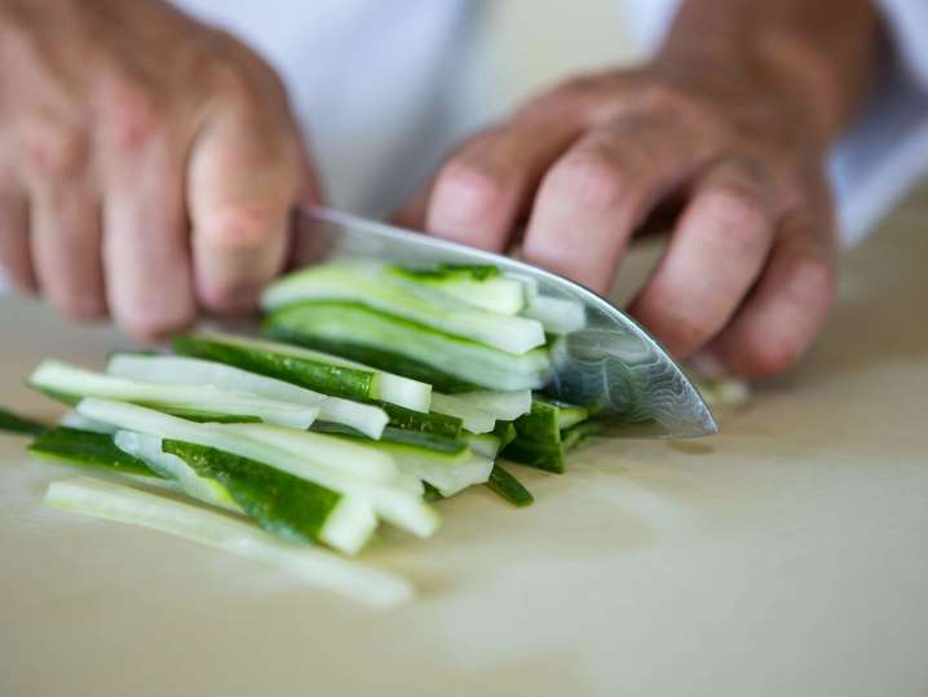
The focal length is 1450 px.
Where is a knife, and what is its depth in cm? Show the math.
Pixel: (578, 354)
Edges: (306, 207), (714, 424)
Apparent size = √((714 − 306)² + (424 − 207)²) = 462 px
True size ≈ 10.2 cm
Distance from the camera = focal length × true size / apparent size = 1450 × 10.2 / 462 = 32.0 cm
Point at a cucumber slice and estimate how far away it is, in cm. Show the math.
Pixel: (229, 537)
Edges: (53, 482), (410, 596)
Apparent size = √((410 − 53)² + (596 − 482)²) = 375 px
True size ≈ 7.4 cm
Distance from the camera = focal length × true size / apparent size = 1450 × 7.4 / 375 = 28.6 cm
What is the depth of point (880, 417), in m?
0.346
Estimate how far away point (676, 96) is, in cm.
38.2
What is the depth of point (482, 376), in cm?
32.1
